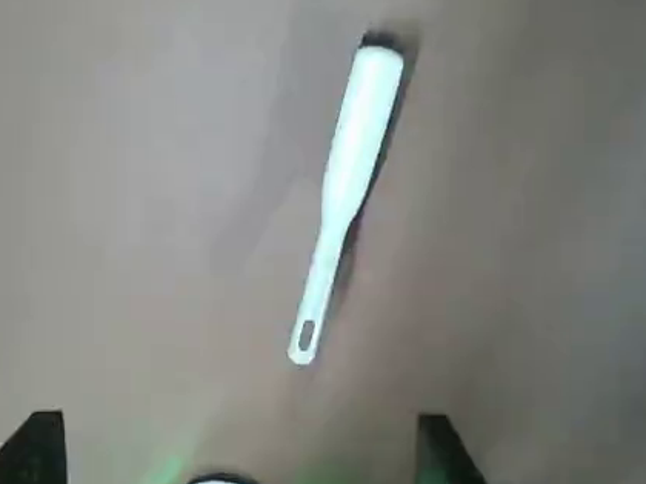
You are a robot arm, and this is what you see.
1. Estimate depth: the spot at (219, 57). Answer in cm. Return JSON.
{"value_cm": 52.0}
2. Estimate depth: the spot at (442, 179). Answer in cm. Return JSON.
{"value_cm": 55.1}
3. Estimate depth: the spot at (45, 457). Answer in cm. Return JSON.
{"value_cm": 12.7}
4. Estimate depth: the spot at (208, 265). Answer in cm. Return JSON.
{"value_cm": 59.5}
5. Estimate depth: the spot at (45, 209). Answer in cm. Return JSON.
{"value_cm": 58.2}
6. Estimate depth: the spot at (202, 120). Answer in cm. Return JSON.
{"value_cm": 54.1}
